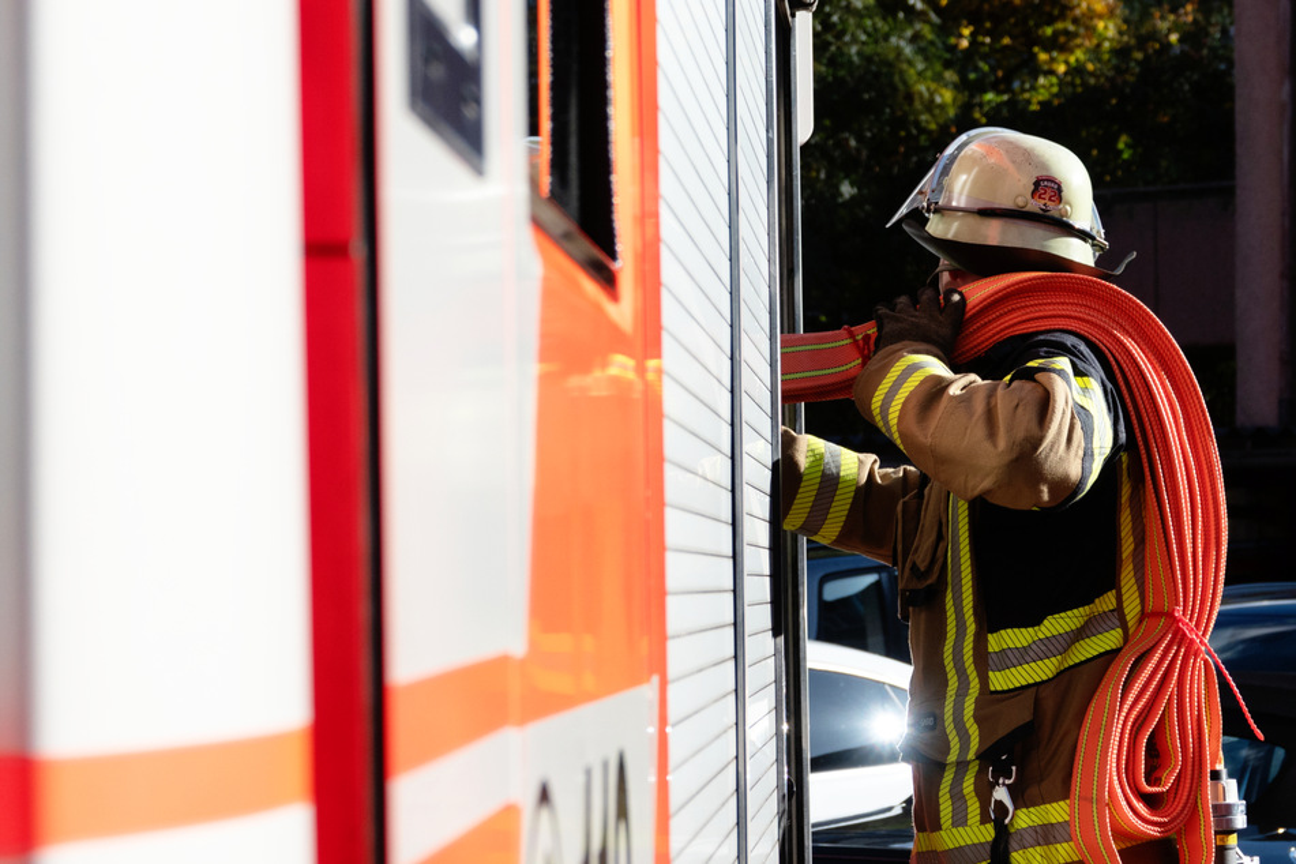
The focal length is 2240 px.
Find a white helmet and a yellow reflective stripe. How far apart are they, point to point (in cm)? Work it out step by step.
White helmet: pixel (1007, 206), depth ~ 319.2 cm
Yellow reflective stripe: pixel (960, 677), depth ~ 302.6 cm
Difference across the image ~ 65.9 cm
Depth difference = 319.2 - 302.6 = 16.6 cm
Straight-line distance = sqrt(difference across the image**2 + depth difference**2) = sqrt(65.9**2 + 16.6**2) = 68.0 cm
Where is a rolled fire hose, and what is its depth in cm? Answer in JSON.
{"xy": [1182, 555], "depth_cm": 291.0}
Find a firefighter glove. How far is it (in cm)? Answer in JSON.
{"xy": [921, 320], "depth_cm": 305.1}
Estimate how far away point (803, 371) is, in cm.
320.7
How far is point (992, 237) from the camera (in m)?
3.20
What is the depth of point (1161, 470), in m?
2.94
